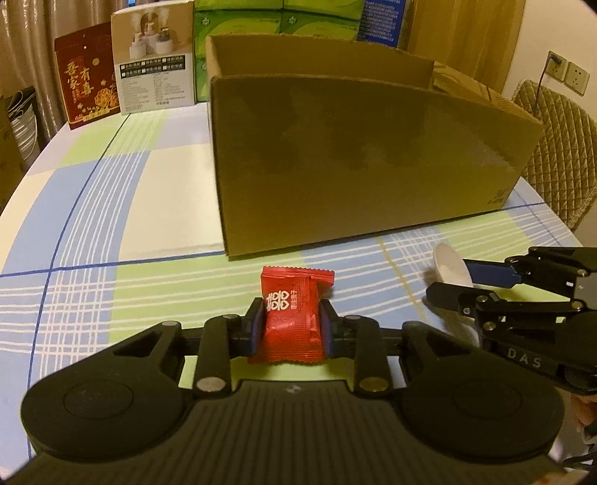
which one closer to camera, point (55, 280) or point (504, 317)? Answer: point (504, 317)
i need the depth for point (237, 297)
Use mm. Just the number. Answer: 187
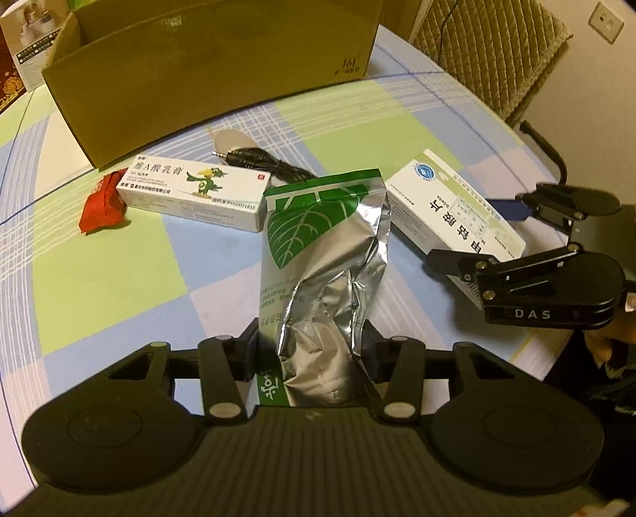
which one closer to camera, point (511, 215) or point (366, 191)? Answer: point (366, 191)
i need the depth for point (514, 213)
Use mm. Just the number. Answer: 210
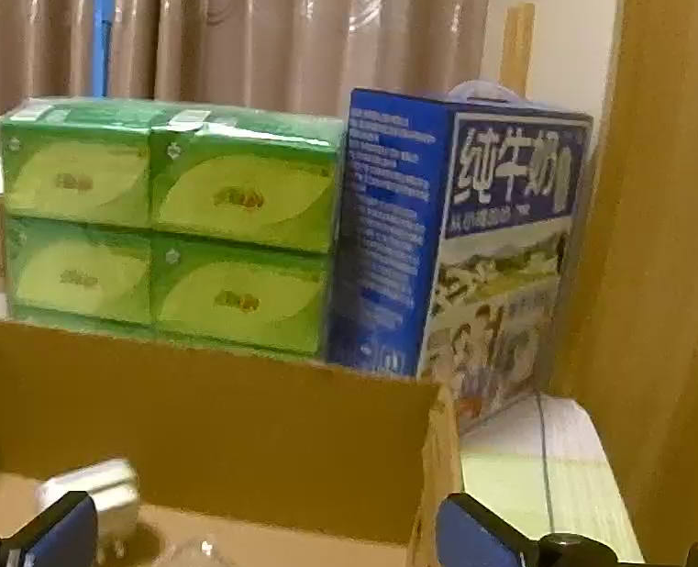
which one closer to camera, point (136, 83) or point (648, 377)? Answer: point (648, 377)
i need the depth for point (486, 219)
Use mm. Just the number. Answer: 510
